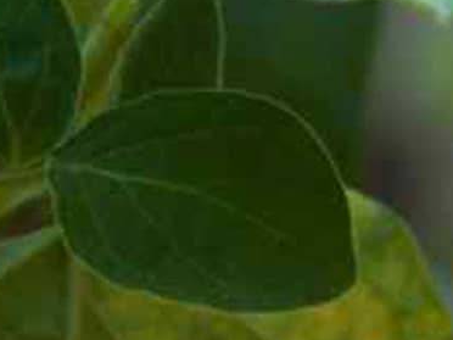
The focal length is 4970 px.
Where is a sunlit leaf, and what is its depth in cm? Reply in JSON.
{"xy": [206, 204], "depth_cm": 27.2}
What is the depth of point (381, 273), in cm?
30.4
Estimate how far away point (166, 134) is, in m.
0.272
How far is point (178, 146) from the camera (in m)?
0.273
